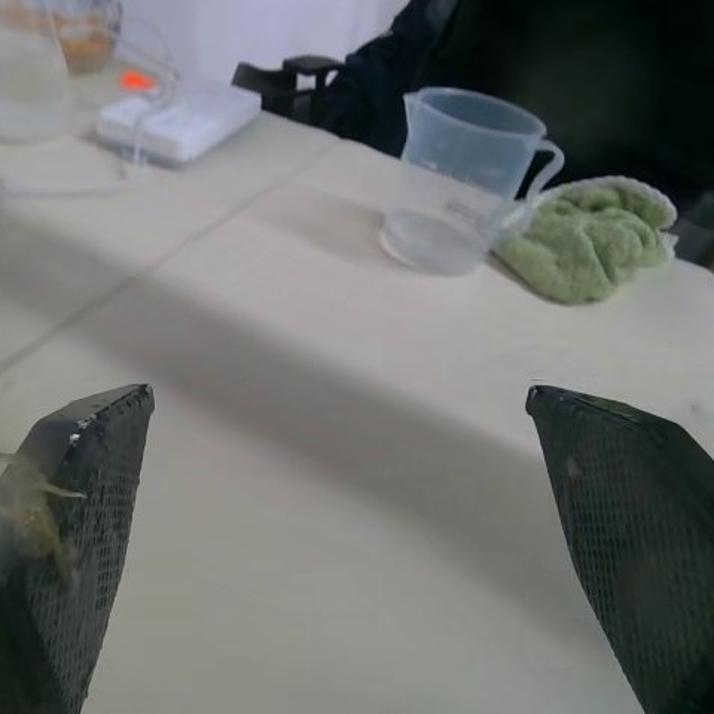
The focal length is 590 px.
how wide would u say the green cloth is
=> About 13.0 centimetres.
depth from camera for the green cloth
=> About 43.8 centimetres.
